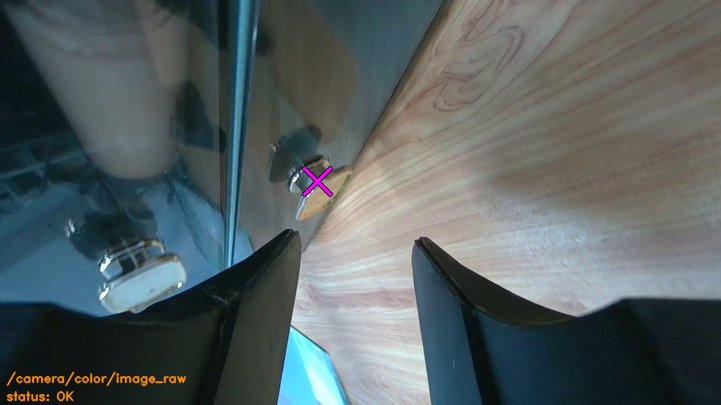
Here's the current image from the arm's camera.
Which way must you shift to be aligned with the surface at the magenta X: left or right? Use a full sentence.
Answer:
Relative to the gripper, the surface at the magenta X is on the left.
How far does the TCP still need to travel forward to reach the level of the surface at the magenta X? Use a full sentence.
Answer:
Along where the gripper points, the separation between its tips and the surface at the magenta X is 27 millimeters.
